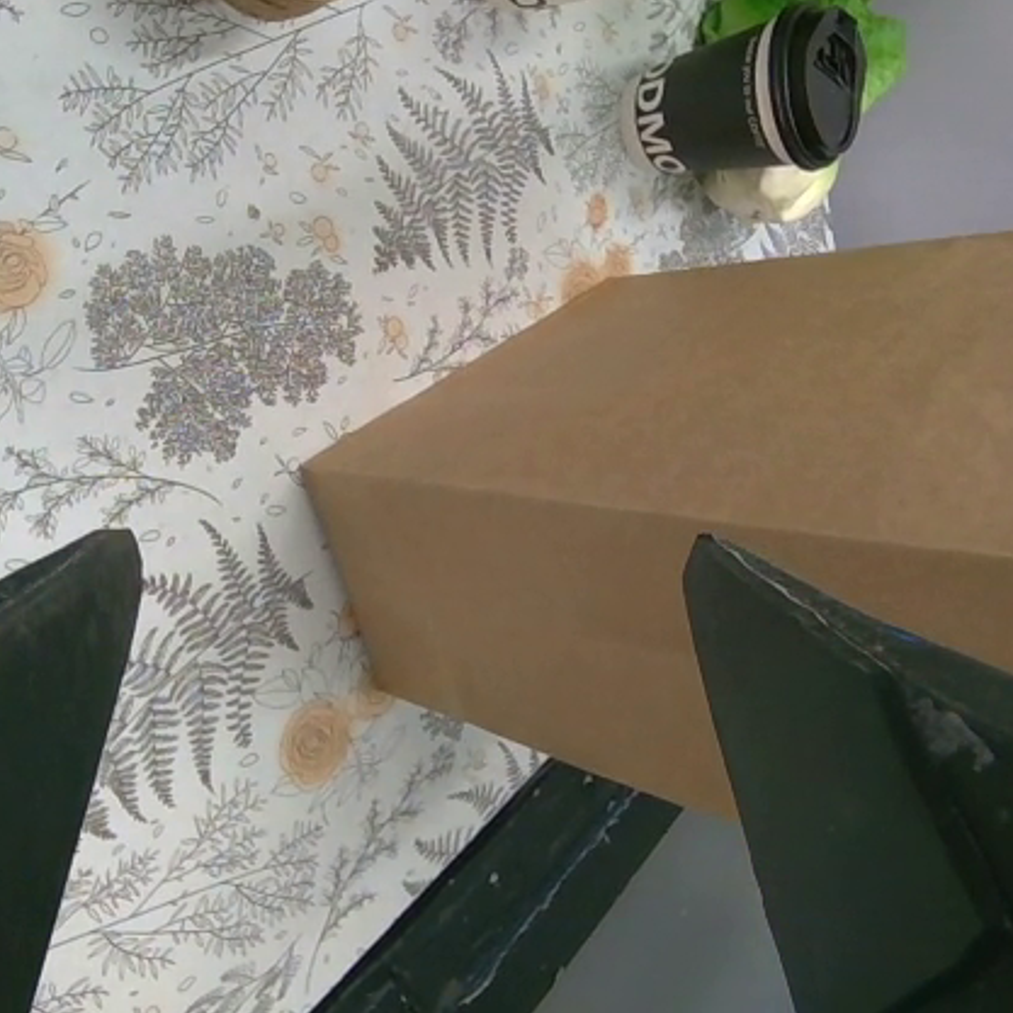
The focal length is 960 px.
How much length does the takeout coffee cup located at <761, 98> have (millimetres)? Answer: around 133 millimetres
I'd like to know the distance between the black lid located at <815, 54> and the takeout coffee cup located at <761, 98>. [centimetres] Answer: around 3.4 centimetres
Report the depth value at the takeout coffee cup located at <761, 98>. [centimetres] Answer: around 50.4 centimetres
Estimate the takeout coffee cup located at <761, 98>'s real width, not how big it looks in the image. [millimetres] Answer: around 70 millimetres
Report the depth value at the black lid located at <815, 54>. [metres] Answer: around 0.496 metres
